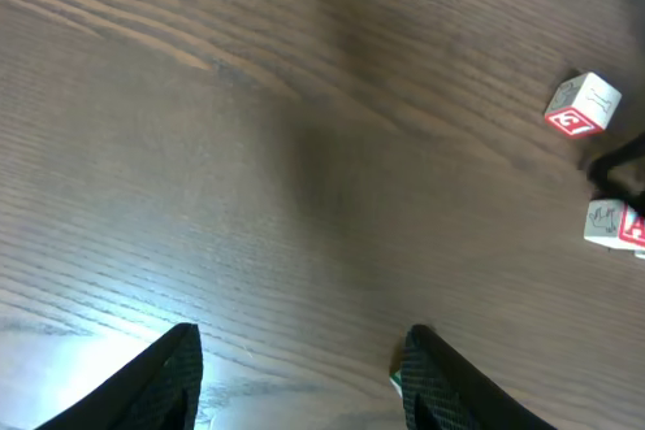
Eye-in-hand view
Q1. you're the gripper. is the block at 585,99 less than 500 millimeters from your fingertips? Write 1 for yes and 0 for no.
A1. 1

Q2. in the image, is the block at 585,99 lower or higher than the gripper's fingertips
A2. higher

